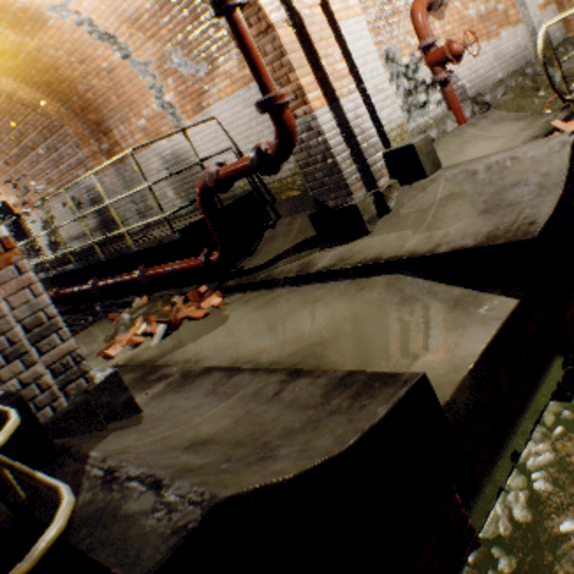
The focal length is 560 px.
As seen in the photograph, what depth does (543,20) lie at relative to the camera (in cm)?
960

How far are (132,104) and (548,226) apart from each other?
752 cm

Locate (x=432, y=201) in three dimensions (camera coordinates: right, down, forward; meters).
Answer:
(1.56, -0.93, 5.79)

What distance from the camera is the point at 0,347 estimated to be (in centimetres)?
409

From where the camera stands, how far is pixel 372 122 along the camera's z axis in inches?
252

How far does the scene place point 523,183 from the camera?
192 inches

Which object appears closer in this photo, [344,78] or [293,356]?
[293,356]

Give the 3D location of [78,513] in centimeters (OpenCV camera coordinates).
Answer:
(-92, 101, 297)

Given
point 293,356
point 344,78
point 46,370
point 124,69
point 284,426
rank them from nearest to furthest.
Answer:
point 284,426
point 46,370
point 293,356
point 344,78
point 124,69

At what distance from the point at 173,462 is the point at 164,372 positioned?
8.12ft

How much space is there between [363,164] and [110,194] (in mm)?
6711

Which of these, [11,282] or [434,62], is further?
[434,62]

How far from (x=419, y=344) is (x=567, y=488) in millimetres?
1829

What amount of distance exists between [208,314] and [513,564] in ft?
15.6

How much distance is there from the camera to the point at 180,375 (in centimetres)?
520

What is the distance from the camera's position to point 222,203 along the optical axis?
833cm

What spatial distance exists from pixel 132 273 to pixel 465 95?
6.07 m

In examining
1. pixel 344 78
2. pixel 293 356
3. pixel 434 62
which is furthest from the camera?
pixel 434 62

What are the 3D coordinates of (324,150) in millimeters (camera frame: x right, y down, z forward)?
(445, -1564, 6222)

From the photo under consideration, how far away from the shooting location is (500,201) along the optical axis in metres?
4.96

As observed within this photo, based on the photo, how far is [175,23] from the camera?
7.57 meters

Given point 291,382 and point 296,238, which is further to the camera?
point 296,238

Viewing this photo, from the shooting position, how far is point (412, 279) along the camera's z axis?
508cm
